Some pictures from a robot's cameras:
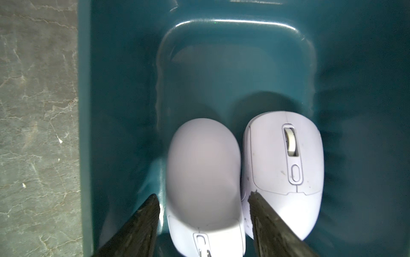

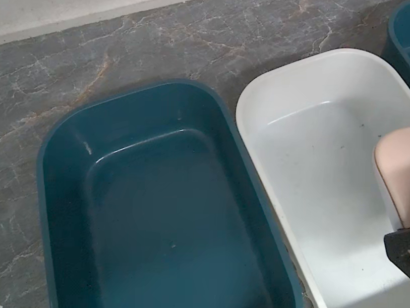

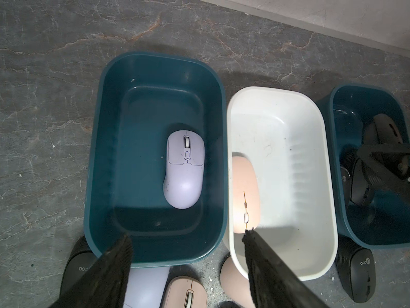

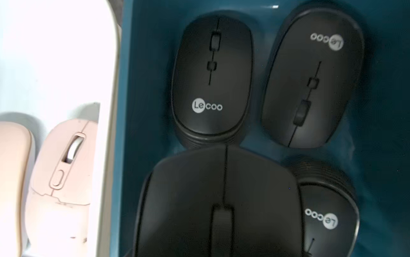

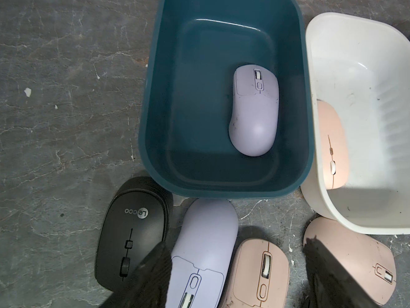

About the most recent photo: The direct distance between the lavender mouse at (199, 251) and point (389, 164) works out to 27.0 cm.
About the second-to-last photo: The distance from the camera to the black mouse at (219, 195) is 6.8 cm.
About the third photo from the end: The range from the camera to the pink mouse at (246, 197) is 27.2 cm.
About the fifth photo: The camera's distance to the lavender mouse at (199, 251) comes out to 20.2 cm.
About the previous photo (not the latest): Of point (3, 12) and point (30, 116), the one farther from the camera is point (30, 116).
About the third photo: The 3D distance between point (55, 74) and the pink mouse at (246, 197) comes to 34.3 cm.
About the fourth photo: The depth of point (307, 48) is 13.3 cm.
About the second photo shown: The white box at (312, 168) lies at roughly 33.3 cm from the camera.
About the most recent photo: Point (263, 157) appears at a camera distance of 25.1 cm.
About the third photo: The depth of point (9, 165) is 21.2 cm.
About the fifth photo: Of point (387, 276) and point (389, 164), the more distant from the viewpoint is point (389, 164).
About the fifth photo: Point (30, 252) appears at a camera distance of 23.3 cm.
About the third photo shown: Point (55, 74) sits 24.0 cm from the camera.
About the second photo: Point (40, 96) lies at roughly 41.2 cm from the camera.
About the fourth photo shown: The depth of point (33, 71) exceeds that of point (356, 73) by 6.0 cm.
